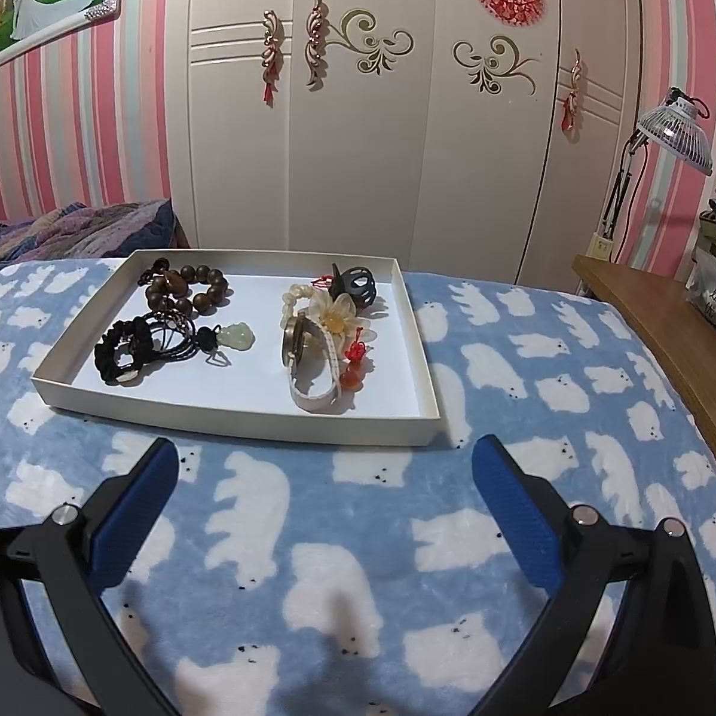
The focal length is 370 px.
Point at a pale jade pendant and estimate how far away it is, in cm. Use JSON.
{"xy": [237, 336], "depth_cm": 33.7}
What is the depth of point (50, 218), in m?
1.25
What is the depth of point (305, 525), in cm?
20.8
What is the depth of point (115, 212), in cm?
132.0
